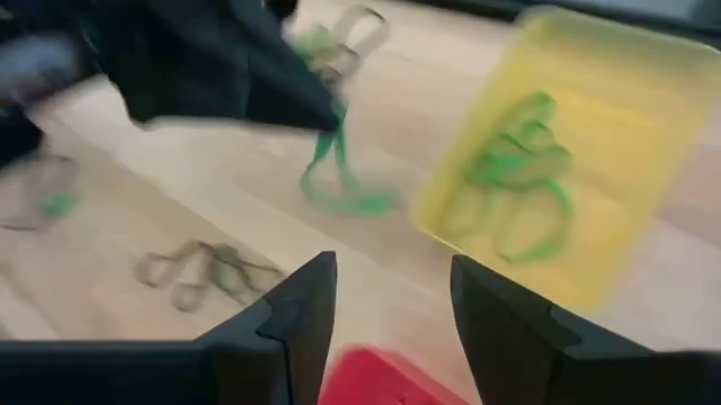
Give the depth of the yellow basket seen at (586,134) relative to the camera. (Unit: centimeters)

28.8 cm

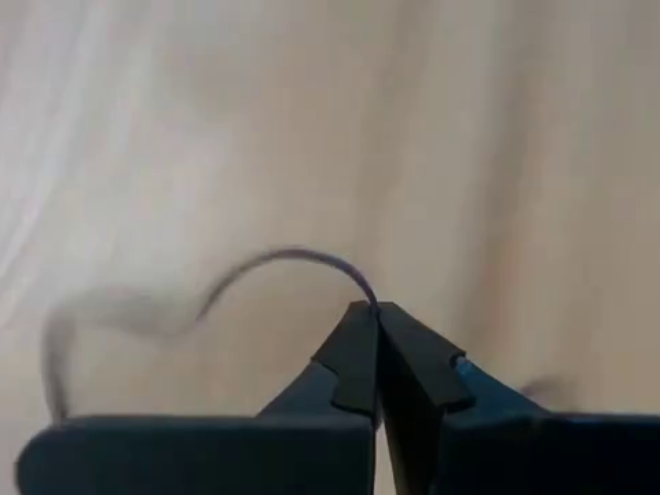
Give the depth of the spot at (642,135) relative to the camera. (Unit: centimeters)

19.8 cm

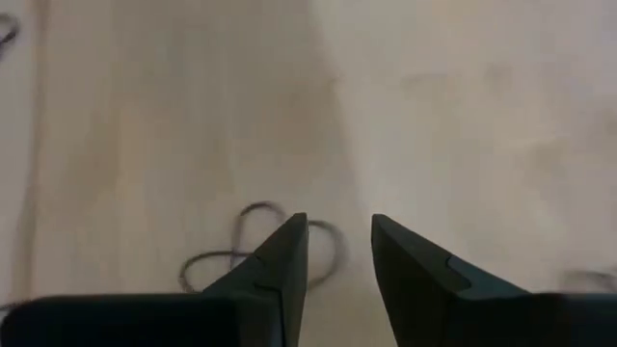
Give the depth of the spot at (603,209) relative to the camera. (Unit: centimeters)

19.3 cm

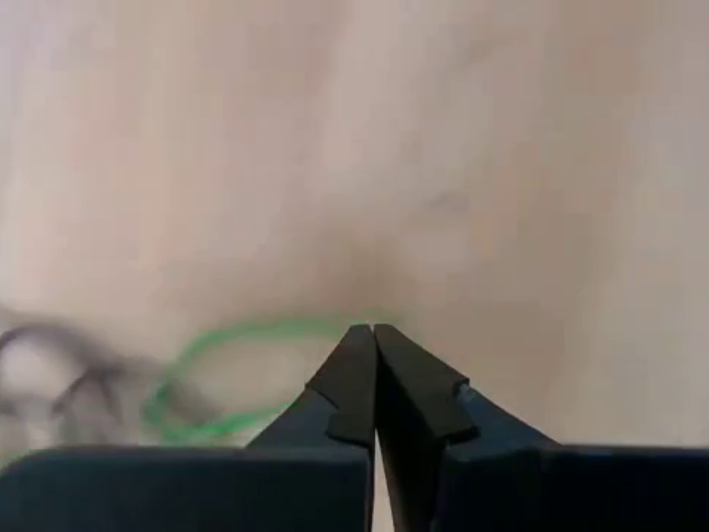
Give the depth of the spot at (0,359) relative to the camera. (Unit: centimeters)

14.6 cm

